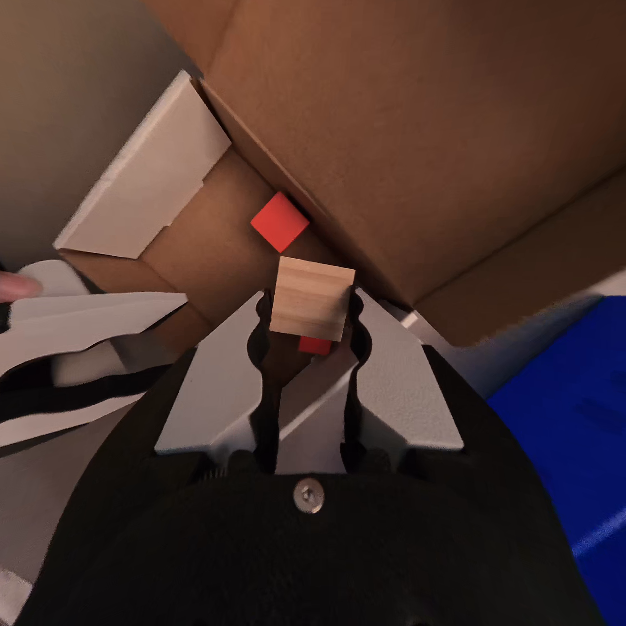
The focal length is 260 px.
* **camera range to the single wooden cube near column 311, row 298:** 5 inches
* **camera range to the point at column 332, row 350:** 7 inches
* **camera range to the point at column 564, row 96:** 3 inches
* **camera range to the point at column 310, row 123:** 4 inches
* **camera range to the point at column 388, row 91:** 4 inches
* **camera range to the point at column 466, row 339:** 4 inches
